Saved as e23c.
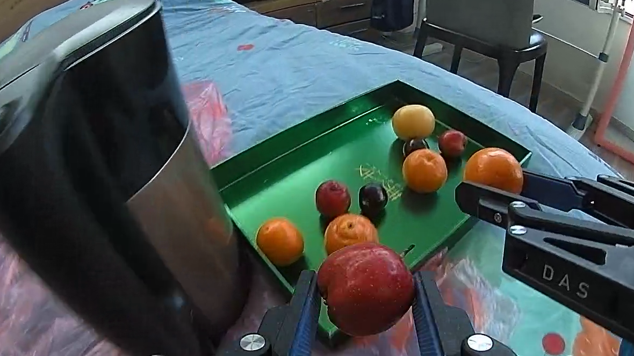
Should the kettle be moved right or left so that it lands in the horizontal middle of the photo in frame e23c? Right.
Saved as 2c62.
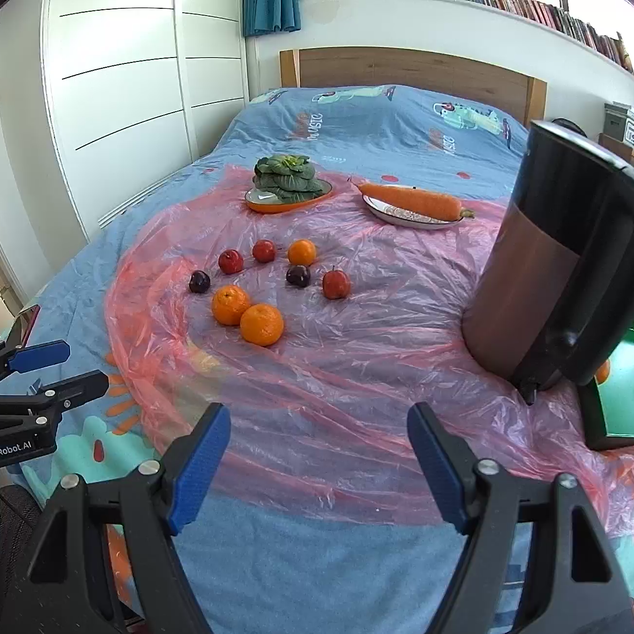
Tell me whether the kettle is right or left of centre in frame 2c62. Right.
